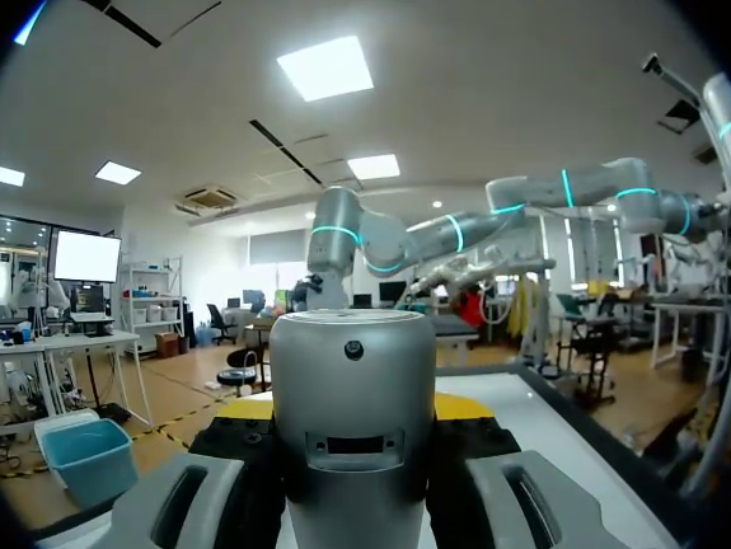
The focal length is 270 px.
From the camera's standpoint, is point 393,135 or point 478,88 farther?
point 393,135

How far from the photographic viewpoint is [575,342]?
76.37 inches

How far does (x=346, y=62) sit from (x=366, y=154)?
1.534 metres

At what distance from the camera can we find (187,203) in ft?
12.308

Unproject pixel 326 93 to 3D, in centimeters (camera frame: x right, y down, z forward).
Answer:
(-30.7, -145.8, 179.3)

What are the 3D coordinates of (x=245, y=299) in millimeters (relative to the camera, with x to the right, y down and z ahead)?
(-2530, 522, 5306)

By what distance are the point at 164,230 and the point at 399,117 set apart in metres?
4.557

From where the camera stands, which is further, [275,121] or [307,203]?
[307,203]

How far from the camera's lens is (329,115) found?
2171 millimetres

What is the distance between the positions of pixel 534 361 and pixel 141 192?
5406 mm

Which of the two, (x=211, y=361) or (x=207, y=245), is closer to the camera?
(x=211, y=361)

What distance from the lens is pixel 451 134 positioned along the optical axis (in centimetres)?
251.1

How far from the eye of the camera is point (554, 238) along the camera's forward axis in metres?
4.285

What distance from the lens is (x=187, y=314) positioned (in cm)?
426.7

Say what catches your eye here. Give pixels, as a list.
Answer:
- probe (354, 436)

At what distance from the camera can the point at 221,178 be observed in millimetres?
3168

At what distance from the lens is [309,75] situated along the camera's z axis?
5.099 ft

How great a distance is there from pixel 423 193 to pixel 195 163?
3302 millimetres
